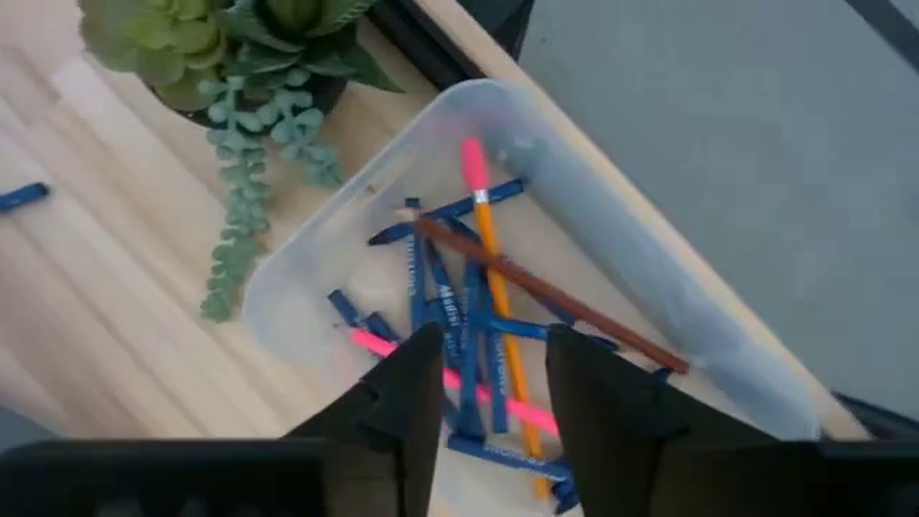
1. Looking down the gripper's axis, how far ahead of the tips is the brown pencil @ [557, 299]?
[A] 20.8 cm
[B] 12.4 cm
[B] 12.4 cm
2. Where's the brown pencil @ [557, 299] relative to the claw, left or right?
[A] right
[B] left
[A] right
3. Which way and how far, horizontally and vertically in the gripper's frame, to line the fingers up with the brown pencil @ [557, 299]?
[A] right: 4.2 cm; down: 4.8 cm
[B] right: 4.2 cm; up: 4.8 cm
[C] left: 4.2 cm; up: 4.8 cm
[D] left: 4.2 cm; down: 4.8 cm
[A] right: 4.2 cm; down: 4.8 cm
